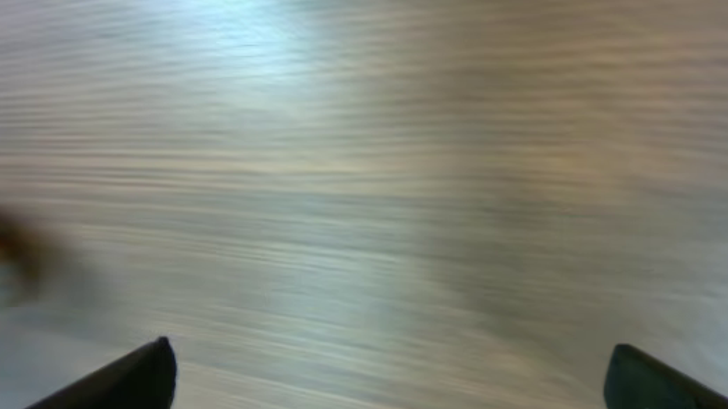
camera to the spot at (x=452, y=189) distance pls
Give it in centimeters. Answer in a sentence. Relative to the camera, the spot at (x=452, y=189) sits at a depth of 12.7 cm.
Depth estimate for the spot at (x=3, y=286), please. Give it in centimeters. Answer in a sentence. The z-distance from the camera to the spot at (x=3, y=286) is 21.3 cm.
Depth estimate for the spot at (x=543, y=392), please. Give it in centimeters. Answer in a sentence. The distance between the lens and the spot at (x=543, y=392) is 14.0 cm.
Is the camera more than 5.6 cm away from the spot at (x=639, y=159)? (Y/N) Y
closer one? the spot at (x=50, y=94) / the spot at (x=232, y=401)
Answer in a sentence. Comparing how far the spot at (x=50, y=94) and the spot at (x=232, y=401) are from the camera, the nearer is the spot at (x=50, y=94).
